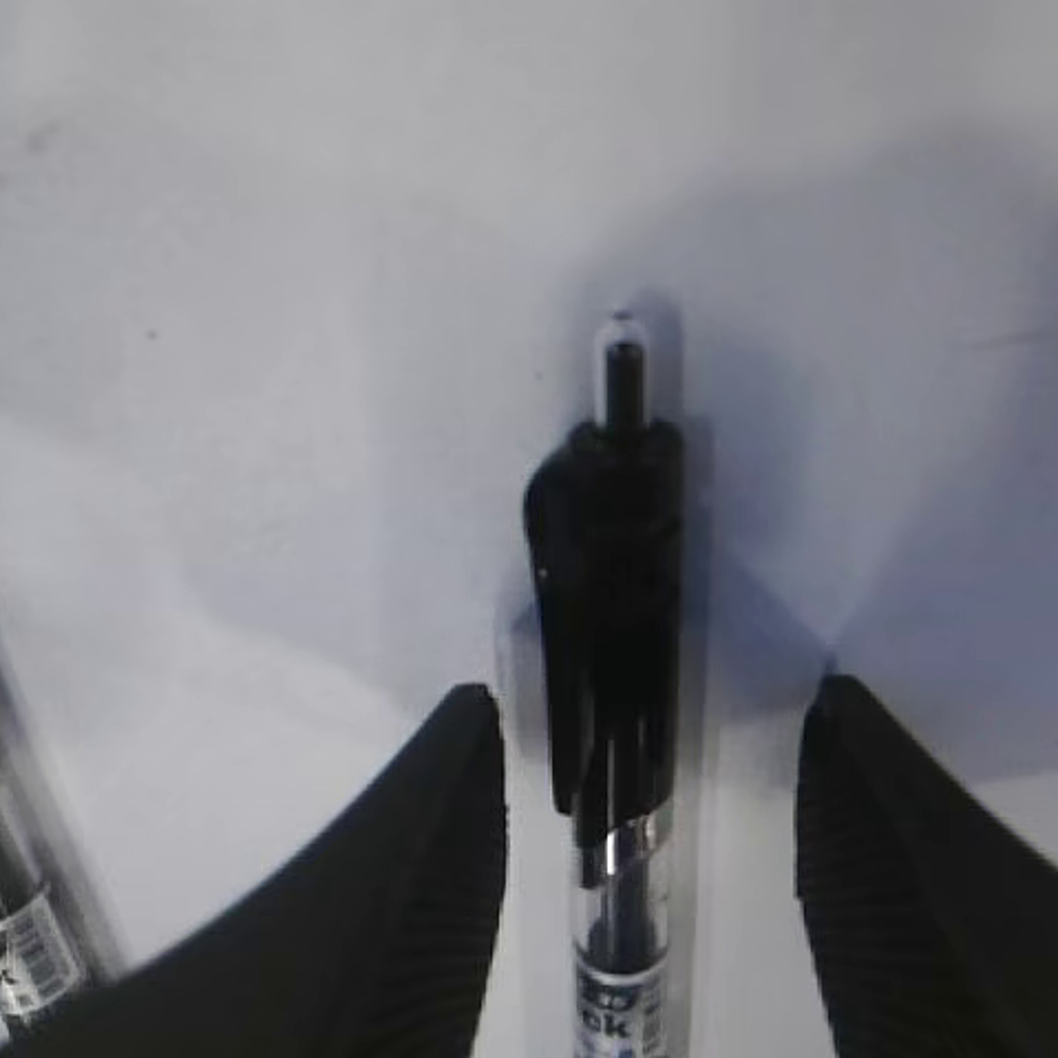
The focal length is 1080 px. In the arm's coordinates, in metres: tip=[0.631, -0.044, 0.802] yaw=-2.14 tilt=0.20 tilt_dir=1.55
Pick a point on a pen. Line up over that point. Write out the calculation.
Pen: pixel (601, 511)
Where the gripper would land: (643, 714)
Gap right in the image ≈ -0.004 m
Gap up in the image ≈ 0.028 m
Image right, in the arm's axes = (cos(yaw), sin(yaw)) = (cos(-2.14), sin(-2.14)) = (-0.539, -0.842)
Image up, in the arm's axes = (-sin(yaw), cos(yaw)) = (0.842, -0.539)
Move = gap right × image right + gap up × image up = -0.004 × (-0.539, -0.842) + 0.028 × (0.842, -0.539) = (0.026, -0.012) m
Target = tip + move = (0.631, -0.044) + (0.026, -0.012) = (0.657, -0.056) m
Distance to move = √(0.026² + (-0.012)²) = 0.029 m
Lined up already (within 0.02 m)? 0.029 ≥ 0.02, so no
